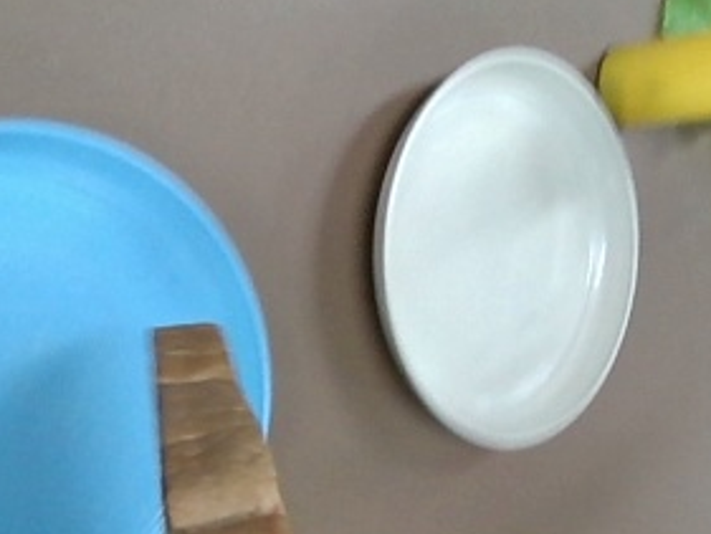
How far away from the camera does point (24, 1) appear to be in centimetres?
36.6

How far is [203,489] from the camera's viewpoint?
0.490 feet

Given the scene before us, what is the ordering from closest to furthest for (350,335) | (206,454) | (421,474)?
(206,454) < (350,335) < (421,474)

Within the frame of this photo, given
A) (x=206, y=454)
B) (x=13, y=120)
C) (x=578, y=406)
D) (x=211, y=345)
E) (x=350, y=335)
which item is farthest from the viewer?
(x=578, y=406)

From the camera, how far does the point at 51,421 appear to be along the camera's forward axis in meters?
0.361

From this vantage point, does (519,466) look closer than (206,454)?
No

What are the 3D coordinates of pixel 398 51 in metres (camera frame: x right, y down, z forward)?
(0.020, -0.104, 0.496)

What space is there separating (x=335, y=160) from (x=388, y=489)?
0.545 feet

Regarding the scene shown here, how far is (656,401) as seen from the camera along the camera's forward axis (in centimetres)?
65.9

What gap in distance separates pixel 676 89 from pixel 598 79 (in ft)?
0.171

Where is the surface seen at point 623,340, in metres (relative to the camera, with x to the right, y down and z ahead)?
(0.170, 0.048, 0.632)

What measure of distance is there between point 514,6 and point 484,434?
9.20 inches

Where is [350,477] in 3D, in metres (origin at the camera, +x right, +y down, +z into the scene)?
(-0.003, 0.103, 0.474)

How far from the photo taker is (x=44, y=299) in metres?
0.360

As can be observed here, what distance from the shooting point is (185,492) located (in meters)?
0.149

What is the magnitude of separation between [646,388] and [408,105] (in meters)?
0.275

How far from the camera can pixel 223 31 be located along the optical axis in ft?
1.398

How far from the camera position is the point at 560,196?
0.569m

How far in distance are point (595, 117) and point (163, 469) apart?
45.2 centimetres

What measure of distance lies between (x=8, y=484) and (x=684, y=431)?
1.611ft

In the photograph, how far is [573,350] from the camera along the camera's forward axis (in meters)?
0.569

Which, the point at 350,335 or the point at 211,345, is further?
the point at 350,335

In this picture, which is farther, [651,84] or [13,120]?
[651,84]
